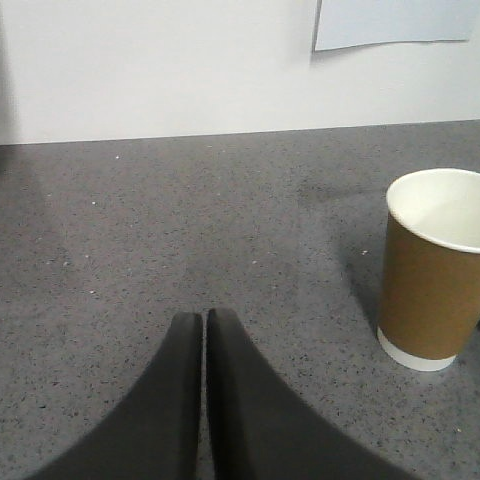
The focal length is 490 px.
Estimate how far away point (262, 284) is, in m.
0.451
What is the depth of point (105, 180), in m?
0.610
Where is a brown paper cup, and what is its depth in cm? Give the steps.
Pixel: (459, 225)
Endpoints: (448, 364), (462, 170)
Size in the image = √((462 - 448)² + (364 - 170)²) = 195 px
Real size ≈ 14.2 cm
Depth = focal length · real size / size in the image = 490 · 14.2 / 195 = 35.7 cm
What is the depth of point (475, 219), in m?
0.350
